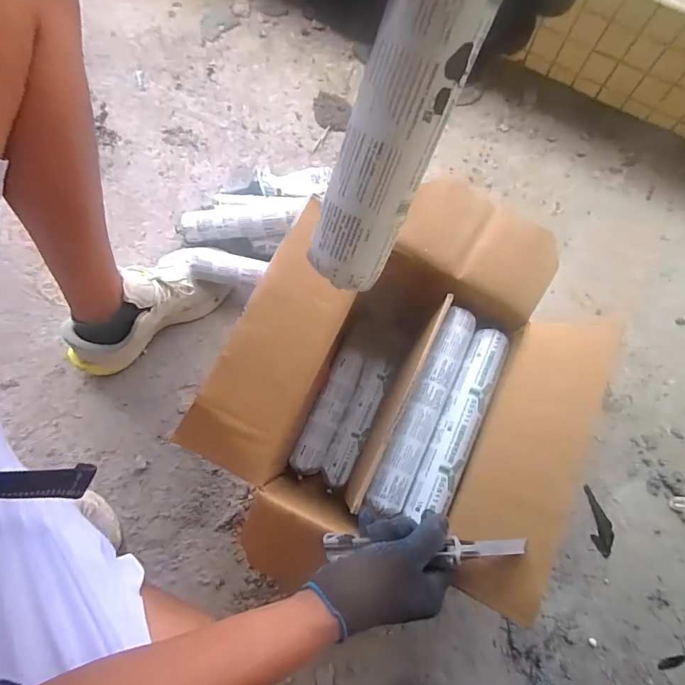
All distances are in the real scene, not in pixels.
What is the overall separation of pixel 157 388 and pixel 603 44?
0.92 meters

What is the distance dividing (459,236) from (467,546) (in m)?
0.34

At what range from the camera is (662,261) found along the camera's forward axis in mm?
772

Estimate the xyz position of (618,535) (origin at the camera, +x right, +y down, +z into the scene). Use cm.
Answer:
(43.8, 30.7, 67.0)

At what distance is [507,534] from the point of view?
15.97 inches

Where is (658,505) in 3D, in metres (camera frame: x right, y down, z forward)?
(0.506, 0.261, 0.677)

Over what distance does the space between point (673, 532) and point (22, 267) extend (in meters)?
1.17

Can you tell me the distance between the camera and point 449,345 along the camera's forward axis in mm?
536

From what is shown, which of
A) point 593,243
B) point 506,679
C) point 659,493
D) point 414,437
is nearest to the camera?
point 414,437

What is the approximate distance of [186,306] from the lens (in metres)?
0.74

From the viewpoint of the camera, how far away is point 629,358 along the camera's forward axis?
73.9 cm

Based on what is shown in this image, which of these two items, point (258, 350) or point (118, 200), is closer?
point (258, 350)

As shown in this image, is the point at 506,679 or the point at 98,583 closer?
the point at 98,583

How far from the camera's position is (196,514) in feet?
2.26

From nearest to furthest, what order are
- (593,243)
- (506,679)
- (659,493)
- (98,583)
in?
(98,583) < (506,679) < (659,493) < (593,243)

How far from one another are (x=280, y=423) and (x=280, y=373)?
5.4 cm

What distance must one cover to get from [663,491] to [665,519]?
0.04m

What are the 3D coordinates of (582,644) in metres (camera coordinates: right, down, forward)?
(0.361, 0.455, 0.631)

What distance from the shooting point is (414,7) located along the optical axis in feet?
0.67

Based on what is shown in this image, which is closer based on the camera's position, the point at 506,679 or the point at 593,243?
the point at 506,679

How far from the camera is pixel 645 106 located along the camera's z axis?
2.544 feet

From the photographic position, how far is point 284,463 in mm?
670

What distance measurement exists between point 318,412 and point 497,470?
298mm
